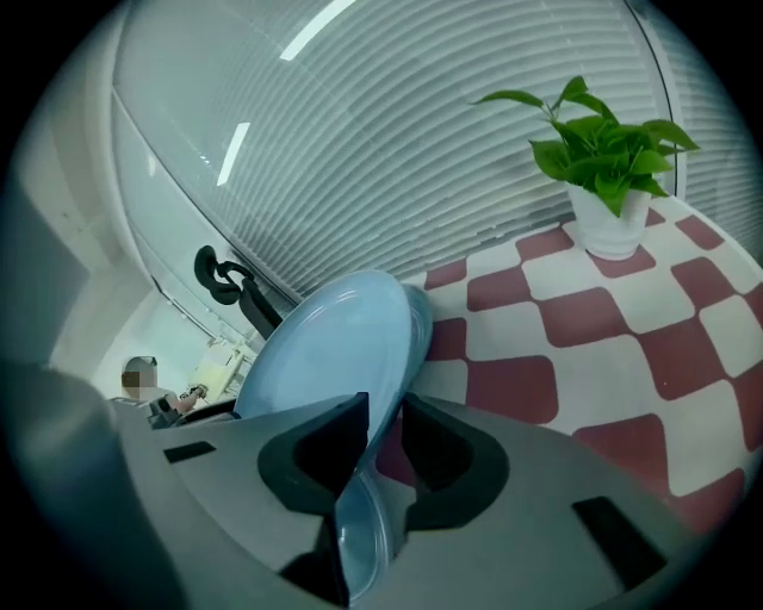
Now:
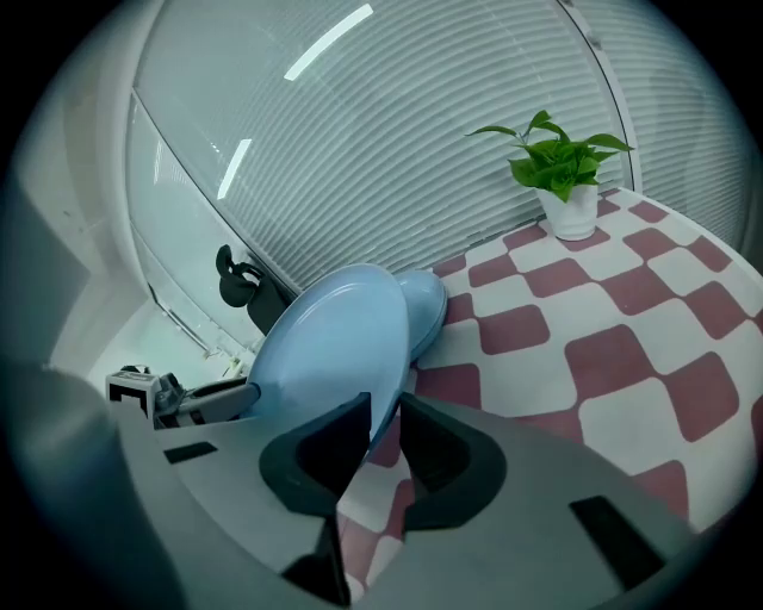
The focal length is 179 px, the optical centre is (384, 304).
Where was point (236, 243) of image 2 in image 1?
[220, 242]
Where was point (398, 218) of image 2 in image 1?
[387, 213]
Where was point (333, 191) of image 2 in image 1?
[310, 182]
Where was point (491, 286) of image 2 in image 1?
[495, 314]
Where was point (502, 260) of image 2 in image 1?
[513, 275]
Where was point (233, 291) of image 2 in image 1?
[220, 292]
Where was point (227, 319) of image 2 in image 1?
[224, 311]
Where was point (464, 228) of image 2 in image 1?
[468, 225]
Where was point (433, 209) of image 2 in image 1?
[429, 201]
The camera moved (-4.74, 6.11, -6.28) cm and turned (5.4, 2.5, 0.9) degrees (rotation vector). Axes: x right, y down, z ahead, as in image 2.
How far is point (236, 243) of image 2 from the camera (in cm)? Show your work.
Match in image 1: (220, 242)
Lens distortion: too large to triangulate
Depth by eye ≈ 54.0 cm
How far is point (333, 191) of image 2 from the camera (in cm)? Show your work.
Match in image 1: (310, 182)
Lens distortion: too large to triangulate
Depth by eye ≈ 40.7 cm
